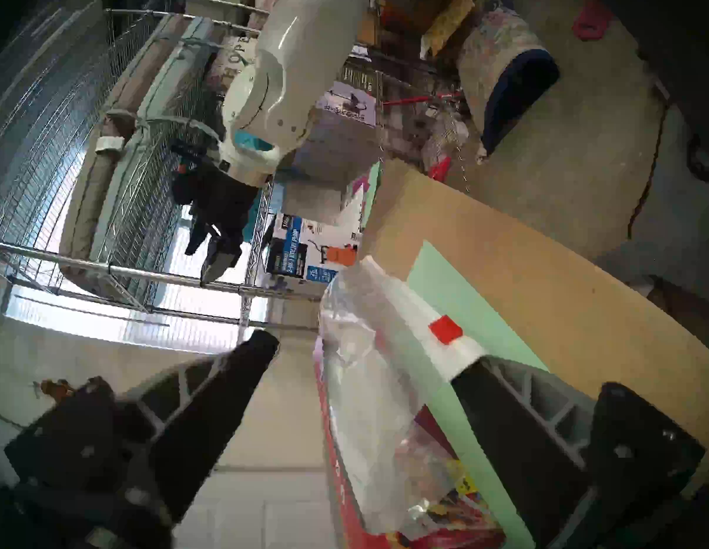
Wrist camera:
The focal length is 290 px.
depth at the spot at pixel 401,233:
37.9 cm.
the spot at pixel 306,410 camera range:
115.9 cm.
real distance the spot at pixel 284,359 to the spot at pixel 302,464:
43.5 cm.
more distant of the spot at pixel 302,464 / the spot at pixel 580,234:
The spot at pixel 302,464.
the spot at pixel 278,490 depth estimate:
102.5 cm.
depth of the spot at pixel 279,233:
87.9 cm.
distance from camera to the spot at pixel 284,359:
119.1 cm.
